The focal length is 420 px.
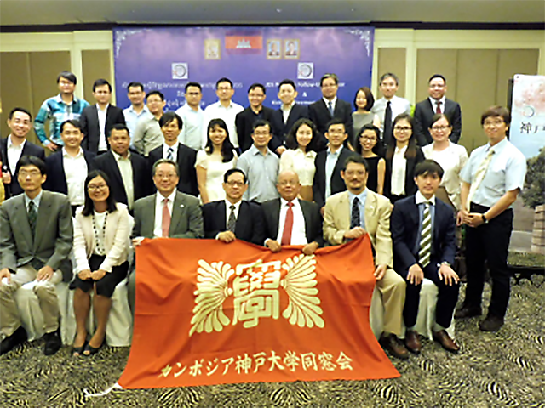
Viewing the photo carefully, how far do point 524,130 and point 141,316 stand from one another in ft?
16.4

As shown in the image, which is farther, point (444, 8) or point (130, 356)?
point (444, 8)

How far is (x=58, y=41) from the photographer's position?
7.04 metres

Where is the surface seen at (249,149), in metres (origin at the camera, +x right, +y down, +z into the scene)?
(-0.23, -0.55, 4.18)

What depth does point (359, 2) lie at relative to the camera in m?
6.07

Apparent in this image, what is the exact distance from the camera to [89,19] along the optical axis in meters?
6.70

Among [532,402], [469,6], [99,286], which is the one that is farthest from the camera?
[469,6]

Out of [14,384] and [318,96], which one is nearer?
[14,384]

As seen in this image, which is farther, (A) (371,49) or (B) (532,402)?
(A) (371,49)

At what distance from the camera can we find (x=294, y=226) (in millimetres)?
3211

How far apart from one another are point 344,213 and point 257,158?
107cm

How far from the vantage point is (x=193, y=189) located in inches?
158

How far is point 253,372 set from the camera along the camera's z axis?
249cm

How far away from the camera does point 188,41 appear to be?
663 cm

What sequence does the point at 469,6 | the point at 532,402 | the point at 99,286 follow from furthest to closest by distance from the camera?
the point at 469,6, the point at 99,286, the point at 532,402

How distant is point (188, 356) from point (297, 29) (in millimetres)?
5547

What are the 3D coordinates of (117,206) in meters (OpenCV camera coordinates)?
(-1.13, 0.02, 3.07)

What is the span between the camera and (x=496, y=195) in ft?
10.2

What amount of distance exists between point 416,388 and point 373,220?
1193mm

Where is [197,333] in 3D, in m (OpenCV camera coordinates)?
(-0.47, 0.81, 2.63)

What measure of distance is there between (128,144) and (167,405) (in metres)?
2.29

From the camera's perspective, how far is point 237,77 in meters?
6.73

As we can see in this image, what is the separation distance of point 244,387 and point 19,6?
6532mm
